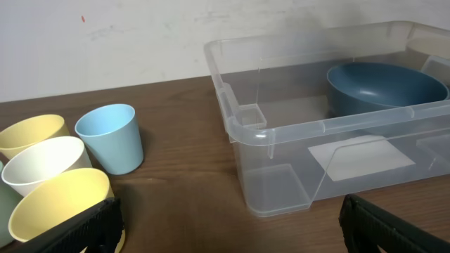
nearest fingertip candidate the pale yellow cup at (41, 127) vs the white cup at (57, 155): The white cup
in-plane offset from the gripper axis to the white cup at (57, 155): Left: 21.2 centimetres and down: 8.5 centimetres
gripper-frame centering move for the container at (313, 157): Right: 8.1 centimetres and down: 4.5 centimetres
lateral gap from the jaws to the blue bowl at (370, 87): Right: 27.0 centimetres
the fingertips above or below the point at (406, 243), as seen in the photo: Above
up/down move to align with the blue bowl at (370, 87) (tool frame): Down: 4.8 centimetres
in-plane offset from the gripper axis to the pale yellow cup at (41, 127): Left: 26.3 centimetres and down: 7.0 centimetres
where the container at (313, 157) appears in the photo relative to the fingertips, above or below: Above
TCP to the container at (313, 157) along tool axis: 10.6 centimetres
